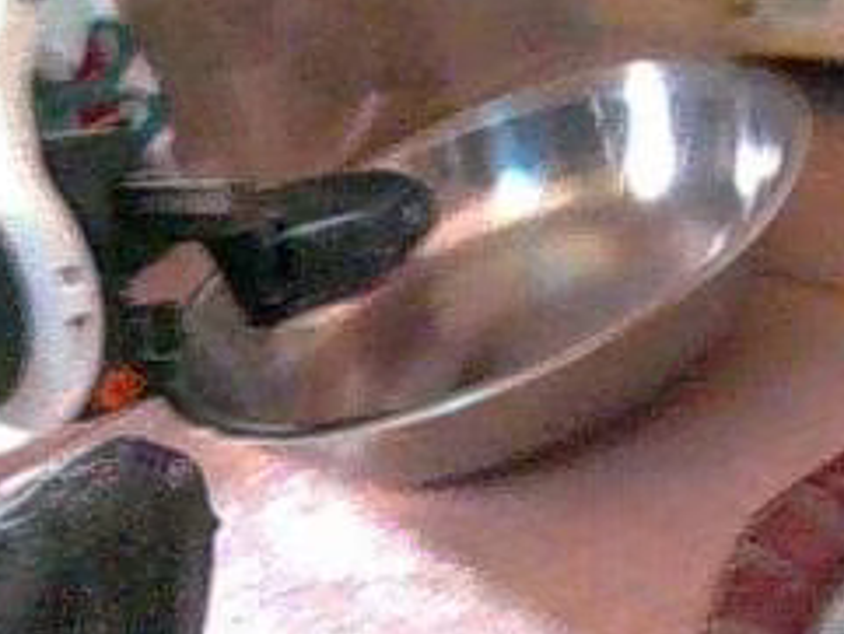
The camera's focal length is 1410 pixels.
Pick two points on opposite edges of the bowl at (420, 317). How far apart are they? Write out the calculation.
Real size ≈ 14.8 cm
Edges: (190, 416), (802, 154)
Size in the image = √((802 − 190)² + (416 − 154)²) = 666 px
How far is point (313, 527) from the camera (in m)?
0.27
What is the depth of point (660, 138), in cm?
37.5
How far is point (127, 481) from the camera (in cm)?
9.0
